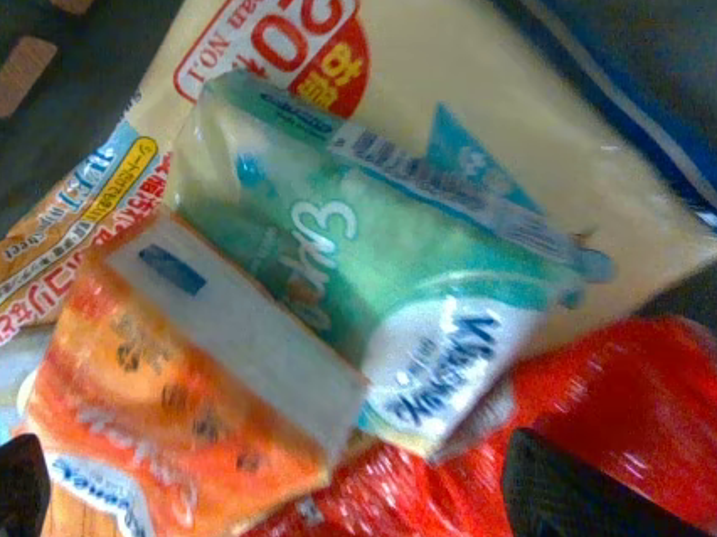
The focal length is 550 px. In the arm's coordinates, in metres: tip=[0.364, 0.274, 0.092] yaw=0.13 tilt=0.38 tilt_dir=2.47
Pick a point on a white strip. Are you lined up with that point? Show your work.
White strip: at (241, 339)
Spot straight below the gripper: (273, 461)
Gap right in the picture ≈ -0.006 m
Gap up in the picture ≈ 0.022 m
Picture right, in the arm's axes = (cos(yaw), sin(yaw)) = (cos(0.13), sin(0.13)) = (0.992, 0.130)
Picture up, in the arm's axes = (-sin(yaw), cos(yaw)) = (-0.130, 0.992)
Move = gap right × picture right + gap up × picture up = -0.006 × (0.992, 0.130) + 0.022 × (-0.130, 0.992) = (-0.009, 0.021) m
Goal = tip + move = (0.364, 0.274) + (-0.009, 0.021) = (0.355, 0.295) m
Distance to move = √((-0.009)² + 0.021²) = 0.023 m
Lined up (within 0.02 m)? 0.023 ≥ 0.02, so no
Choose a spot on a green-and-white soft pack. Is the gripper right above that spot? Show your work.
Green-and-white soft pack: at (414, 268)
Spot straight below the gripper: (273, 461)
Gap right in the picture ≈ 0.022 m
Gap up in the picture ≈ 0.033 m
Picture right, in the arm's axes = (cos(yaw), sin(yaw)) = (cos(0.13), sin(0.13)) = (0.992, 0.130)
Picture up, in the arm's axes = (-sin(yaw), cos(yaw)) = (-0.130, 0.992)
Move = gap right × picture right + gap up × picture up = 0.022 × (0.992, 0.130) + 0.033 × (-0.130, 0.992) = (0.018, 0.036) m
Goal = tip + move = (0.364, 0.274) + (0.018, 0.036) = (0.382, 0.310) m
Distance to move = √(0.018² + 0.036²) = 0.040 m
Lined up (within 0.02 m)? 0.040 ≥ 0.02, so no
